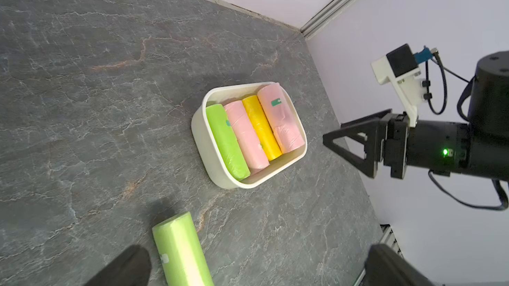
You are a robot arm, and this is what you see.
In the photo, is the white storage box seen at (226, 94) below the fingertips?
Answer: no
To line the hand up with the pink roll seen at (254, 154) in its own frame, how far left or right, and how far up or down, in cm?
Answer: right by 0.3 cm, down by 14.0 cm
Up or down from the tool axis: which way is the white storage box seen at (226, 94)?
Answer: down
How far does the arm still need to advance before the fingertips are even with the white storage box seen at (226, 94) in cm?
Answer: approximately 31.9 cm
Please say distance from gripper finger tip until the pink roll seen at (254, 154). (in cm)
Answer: approximately 31.5 cm
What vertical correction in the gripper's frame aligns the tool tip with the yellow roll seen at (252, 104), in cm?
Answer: down by 7.8 cm
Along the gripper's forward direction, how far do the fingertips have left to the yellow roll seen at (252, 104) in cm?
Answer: approximately 34.9 cm
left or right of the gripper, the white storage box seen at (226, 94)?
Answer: left
